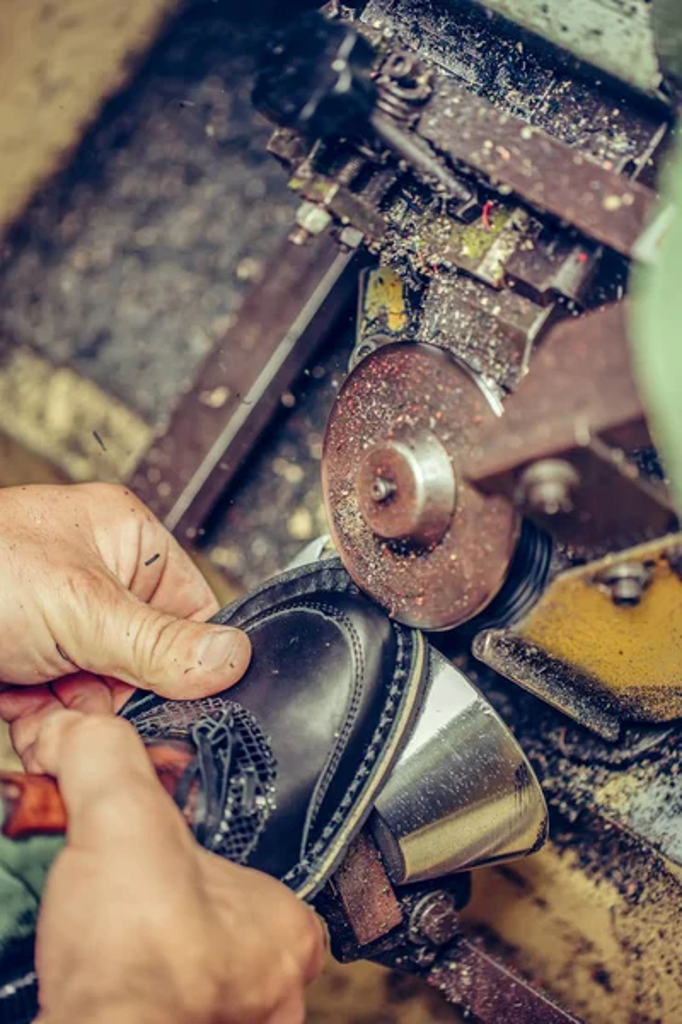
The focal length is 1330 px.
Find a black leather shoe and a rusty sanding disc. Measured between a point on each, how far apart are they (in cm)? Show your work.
Black leather shoe: pixel (295, 727), depth ≈ 46.1 cm
Rusty sanding disc: pixel (415, 487), depth ≈ 42.3 cm
Difference across the image ≈ 9.2 cm
Depth difference = 46.1 - 42.3 = 3.8 cm
Straight-line distance = √(difference across the image² + depth difference²) = √(9.2² + 3.8²) = 10.0 cm
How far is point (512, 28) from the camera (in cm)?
46.6
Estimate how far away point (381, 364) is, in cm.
44.9
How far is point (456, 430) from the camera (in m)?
0.43
